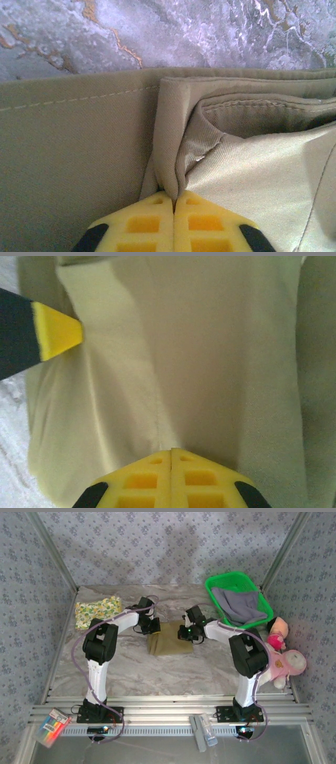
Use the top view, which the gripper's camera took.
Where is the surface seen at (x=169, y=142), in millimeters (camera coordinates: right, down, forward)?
(0, 6, 79)

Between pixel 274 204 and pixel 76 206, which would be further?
pixel 274 204

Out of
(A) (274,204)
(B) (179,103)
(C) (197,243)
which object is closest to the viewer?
(C) (197,243)

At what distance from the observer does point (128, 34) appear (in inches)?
2.91

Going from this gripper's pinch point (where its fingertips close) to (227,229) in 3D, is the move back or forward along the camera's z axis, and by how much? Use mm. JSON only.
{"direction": "back", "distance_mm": 33}

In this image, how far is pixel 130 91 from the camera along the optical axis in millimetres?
76

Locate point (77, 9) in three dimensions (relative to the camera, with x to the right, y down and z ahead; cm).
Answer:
(-3.0, -3.7, 6.5)

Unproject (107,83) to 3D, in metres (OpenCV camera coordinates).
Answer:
(-0.022, -0.015, 0.072)

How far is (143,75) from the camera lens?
0.078m

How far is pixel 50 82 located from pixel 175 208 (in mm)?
60

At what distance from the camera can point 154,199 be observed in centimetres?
8.2

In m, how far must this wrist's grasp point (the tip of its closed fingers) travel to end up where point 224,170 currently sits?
0.028

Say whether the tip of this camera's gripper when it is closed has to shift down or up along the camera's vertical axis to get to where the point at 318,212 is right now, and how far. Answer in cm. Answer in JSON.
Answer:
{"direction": "down", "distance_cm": 2.5}

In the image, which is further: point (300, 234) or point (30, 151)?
point (300, 234)

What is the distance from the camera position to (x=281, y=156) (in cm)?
10.9

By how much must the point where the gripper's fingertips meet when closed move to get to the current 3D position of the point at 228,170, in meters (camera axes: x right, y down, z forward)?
(0.026, -0.014, 0.004)

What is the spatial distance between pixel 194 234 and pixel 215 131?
4.0 cm

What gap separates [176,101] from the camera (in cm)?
7.7

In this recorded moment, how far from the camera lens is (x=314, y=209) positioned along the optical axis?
5.48 inches

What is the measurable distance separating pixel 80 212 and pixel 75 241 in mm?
13

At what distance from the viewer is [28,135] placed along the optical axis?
0.066 meters

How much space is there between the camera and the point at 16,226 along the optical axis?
0.069 m

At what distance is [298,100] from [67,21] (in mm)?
110

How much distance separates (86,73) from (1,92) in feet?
0.082

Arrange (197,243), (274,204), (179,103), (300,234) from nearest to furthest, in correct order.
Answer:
(197,243), (179,103), (274,204), (300,234)

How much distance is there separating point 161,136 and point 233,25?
6.1 centimetres

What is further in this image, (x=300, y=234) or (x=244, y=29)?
(x=300, y=234)
